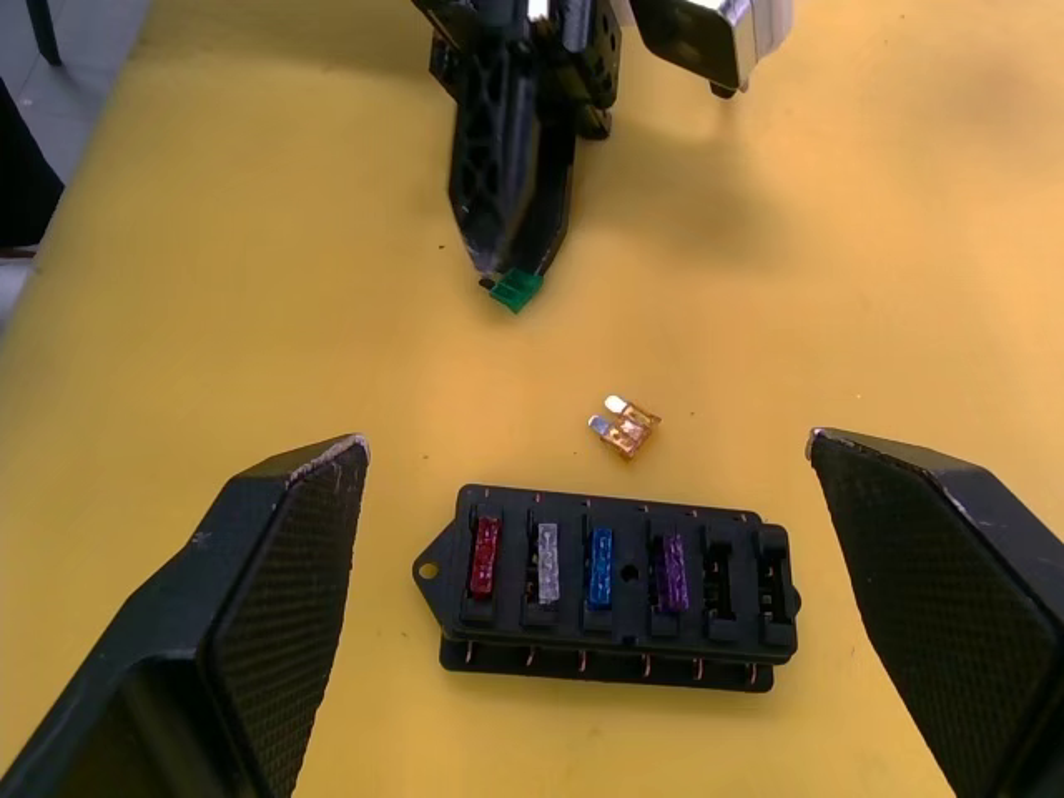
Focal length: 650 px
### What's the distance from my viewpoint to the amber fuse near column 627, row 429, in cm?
21.0 cm from the camera.

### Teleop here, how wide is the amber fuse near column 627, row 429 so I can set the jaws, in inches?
Close to 0.7 in.

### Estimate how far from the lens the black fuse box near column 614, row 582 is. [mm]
That's 166 mm.

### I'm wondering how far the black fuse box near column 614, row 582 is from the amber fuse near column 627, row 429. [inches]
Close to 2.3 in.

